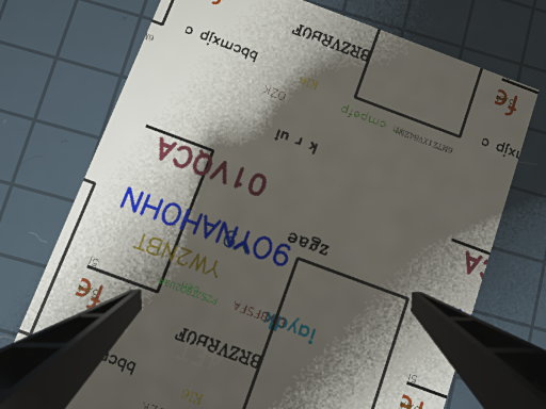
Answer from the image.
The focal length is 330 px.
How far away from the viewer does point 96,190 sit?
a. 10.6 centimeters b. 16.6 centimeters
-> b
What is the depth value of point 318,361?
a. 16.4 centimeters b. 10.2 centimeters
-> a
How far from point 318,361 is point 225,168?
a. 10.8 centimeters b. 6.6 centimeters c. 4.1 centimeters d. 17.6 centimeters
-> a
